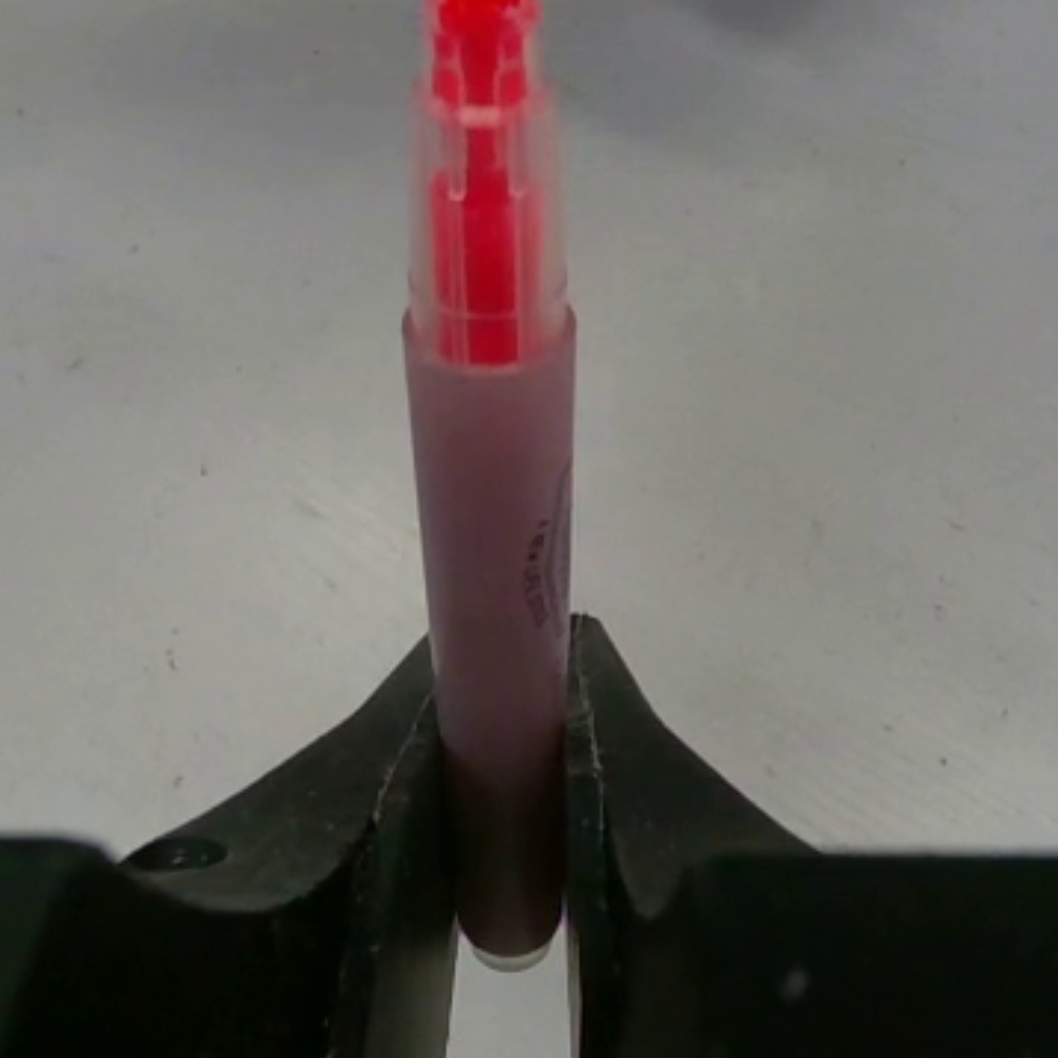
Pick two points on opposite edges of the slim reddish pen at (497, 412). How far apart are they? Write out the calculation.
Real size: about 1.0 cm
Edges: (412, 412), (571, 412)
Size in pixels = 571 - 412 = 159 px
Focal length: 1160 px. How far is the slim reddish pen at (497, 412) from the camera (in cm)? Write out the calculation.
Depth = focal length * real size / size in pixels = 1160 * 1.0 / 159 = 7.3 cm
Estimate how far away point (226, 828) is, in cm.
8.1
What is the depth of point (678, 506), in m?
0.297
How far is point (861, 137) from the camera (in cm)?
33.5
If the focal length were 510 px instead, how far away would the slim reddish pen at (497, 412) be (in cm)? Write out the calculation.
Depth = focal length * real size / size in pixels = 510 * 1.0 / 159 = 3.2 cm
